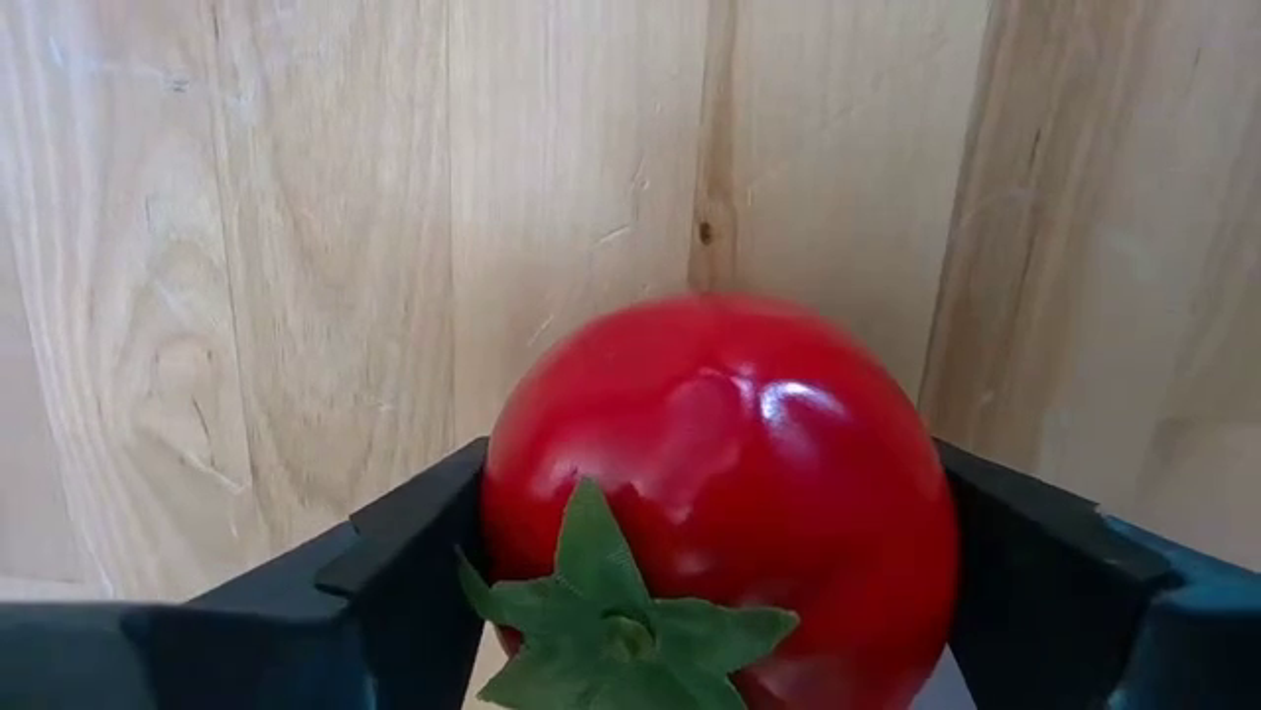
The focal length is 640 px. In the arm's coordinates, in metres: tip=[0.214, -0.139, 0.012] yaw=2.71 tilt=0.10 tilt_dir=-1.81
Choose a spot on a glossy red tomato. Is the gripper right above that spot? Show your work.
Glossy red tomato: at (720, 492)
Going straight down, the gripper lands at: (694, 472)
Offset right in the picture ~ 0.000 m
Offset up in the picture ~ 0.013 m (as if seen from straight overhead; perspective puts the point's pixel below the landing spot)
Picture right, in the arm's axes = (cos(yaw), sin(yaw)) = (cos(2.71), sin(2.71)) = (-0.908, 0.418)
Picture up, in the arm's axes = (-sin(yaw), cos(yaw)) = (-0.418, -0.908)
Move = offset right * picture right + offset up * picture up = 0.000 * (-0.908, 0.418) + 0.013 * (-0.418, -0.908) = (-0.005, -0.012) m
Goal = tip + move = (0.214, -0.139) + (-0.005, -0.012) = (0.209, -0.151) m
Distance to move = sqrt((-0.005)**2 + (-0.012)**2) = 0.013 m
Lined up (within 0.02 m)? 0.013 < 0.02, so yes
